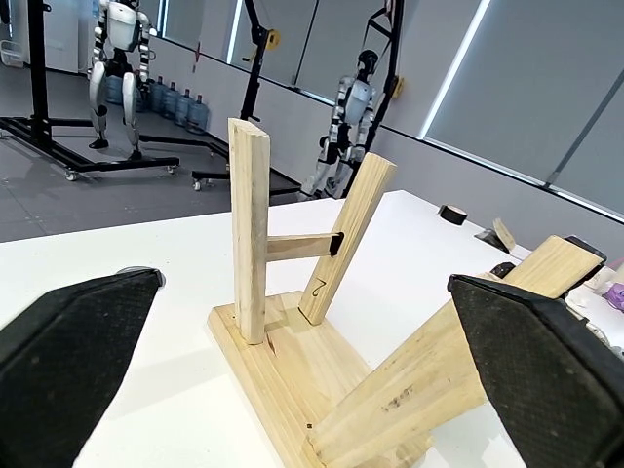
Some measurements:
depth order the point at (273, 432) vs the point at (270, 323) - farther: point at (270, 323)
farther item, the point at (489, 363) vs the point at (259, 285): point at (259, 285)
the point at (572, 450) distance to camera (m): 0.05
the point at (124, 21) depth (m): 2.06
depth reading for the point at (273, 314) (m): 0.36
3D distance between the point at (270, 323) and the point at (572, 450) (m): 0.31
